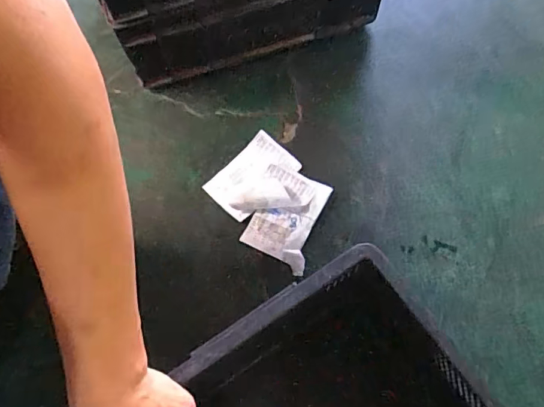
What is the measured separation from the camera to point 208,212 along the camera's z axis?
52.7 cm

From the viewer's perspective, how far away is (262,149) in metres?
0.537

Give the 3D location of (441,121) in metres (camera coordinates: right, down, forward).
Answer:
(0.209, -0.102, 0.561)

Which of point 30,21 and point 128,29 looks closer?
point 30,21

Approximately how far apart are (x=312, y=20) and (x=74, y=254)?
1.473 ft

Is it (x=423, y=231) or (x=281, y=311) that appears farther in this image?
(x=423, y=231)

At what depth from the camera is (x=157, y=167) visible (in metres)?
0.555

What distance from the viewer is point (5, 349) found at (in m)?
0.507

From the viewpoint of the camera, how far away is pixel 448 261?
484 mm

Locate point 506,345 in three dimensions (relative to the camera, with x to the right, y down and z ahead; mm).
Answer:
(231, 140, 448)

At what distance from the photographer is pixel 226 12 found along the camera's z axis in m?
0.533

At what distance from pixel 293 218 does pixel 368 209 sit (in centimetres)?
8.6

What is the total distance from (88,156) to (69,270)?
0.065 m

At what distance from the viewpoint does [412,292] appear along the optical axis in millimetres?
471

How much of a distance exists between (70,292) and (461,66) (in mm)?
547

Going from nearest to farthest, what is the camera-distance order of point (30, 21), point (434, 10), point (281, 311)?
point (30, 21), point (281, 311), point (434, 10)

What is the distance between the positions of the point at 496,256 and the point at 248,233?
26.8 centimetres

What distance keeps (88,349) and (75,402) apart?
0.039 meters

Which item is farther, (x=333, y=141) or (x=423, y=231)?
(x=333, y=141)

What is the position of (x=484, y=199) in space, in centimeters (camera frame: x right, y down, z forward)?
(23.9, -0.4, 51.2)

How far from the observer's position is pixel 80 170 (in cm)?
23.1

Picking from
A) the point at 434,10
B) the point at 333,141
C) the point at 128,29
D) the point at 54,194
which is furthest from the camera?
the point at 434,10

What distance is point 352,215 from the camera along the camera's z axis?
0.508 meters
